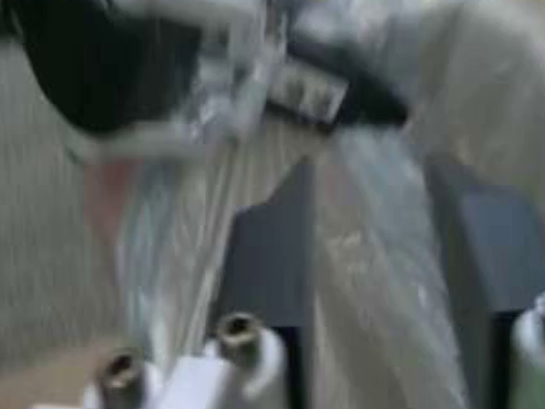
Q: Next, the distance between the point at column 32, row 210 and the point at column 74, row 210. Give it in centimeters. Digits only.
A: 3.9
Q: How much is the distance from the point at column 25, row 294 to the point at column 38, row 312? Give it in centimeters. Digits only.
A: 1.9
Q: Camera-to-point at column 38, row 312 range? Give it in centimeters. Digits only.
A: 57.7
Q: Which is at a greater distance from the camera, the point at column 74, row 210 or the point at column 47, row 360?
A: point at column 74, row 210
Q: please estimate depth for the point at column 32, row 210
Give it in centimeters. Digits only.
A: 63.5
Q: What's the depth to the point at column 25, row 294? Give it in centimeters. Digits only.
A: 58.4
